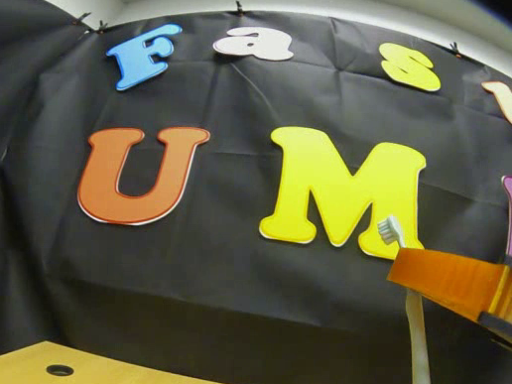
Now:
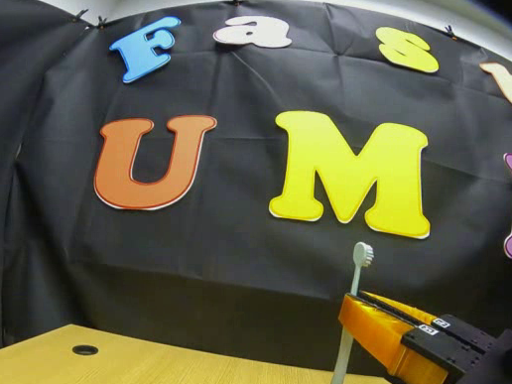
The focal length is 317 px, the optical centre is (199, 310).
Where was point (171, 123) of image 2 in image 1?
[162, 134]
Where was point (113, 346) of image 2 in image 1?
[92, 365]
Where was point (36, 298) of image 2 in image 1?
[11, 312]
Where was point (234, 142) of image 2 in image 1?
[226, 157]
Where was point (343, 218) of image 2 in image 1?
[336, 241]
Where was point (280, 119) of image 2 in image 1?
[275, 135]
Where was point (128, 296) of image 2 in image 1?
[107, 314]
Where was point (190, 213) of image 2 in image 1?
[176, 230]
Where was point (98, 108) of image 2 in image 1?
[89, 115]
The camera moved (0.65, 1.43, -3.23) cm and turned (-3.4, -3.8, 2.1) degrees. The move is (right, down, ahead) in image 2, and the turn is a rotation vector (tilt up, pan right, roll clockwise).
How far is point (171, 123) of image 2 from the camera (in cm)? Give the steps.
In image 1: (162, 134)
Lens distortion: too large to triangulate
Depth ~ 63.5 cm
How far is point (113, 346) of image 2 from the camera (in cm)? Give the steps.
In image 1: (92, 365)
Lens distortion: too large to triangulate
Depth ~ 62.0 cm
